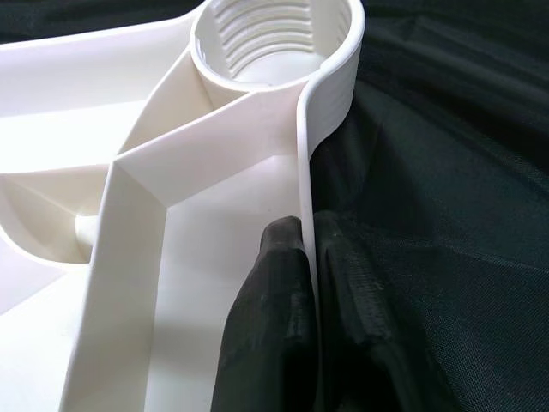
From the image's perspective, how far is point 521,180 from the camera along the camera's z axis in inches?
4.25

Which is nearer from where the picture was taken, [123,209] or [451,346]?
[451,346]

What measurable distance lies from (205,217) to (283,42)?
0.082 meters

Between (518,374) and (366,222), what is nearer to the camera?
(518,374)

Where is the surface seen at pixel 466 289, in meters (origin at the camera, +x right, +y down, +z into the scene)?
(0.053, 0.024, 0.097)

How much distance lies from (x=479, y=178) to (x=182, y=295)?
10.6 centimetres

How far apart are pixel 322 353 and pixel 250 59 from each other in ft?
0.420

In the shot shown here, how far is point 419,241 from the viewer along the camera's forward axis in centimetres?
10.6

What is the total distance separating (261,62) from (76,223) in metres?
0.107

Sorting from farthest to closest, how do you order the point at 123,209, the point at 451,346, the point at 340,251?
the point at 123,209 → the point at 451,346 → the point at 340,251

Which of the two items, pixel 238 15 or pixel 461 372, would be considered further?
pixel 238 15

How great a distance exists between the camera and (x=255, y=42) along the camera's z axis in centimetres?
14.5

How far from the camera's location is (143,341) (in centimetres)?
11.3

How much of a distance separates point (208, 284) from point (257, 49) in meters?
0.099

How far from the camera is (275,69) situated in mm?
153

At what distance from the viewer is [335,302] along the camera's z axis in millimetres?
61

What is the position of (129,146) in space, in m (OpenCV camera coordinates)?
(-0.060, -0.024, 0.138)

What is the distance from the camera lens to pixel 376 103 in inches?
5.02

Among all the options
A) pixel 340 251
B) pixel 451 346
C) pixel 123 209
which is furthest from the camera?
pixel 123 209

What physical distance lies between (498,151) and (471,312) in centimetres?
5.5

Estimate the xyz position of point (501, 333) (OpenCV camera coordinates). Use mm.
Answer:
(58, 34, 90)

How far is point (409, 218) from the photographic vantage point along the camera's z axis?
10.9 centimetres

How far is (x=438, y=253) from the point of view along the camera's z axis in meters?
0.103
